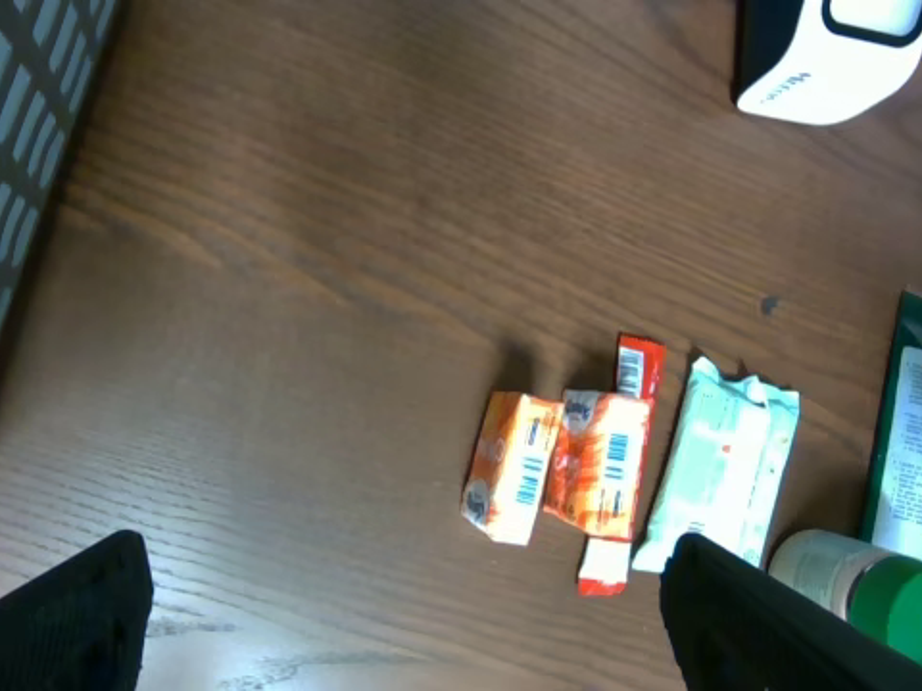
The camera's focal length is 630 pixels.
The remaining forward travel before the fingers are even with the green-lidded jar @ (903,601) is 164 millimeters.
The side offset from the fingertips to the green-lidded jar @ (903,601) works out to 266 millimeters right.
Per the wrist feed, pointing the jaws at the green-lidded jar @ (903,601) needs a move down.
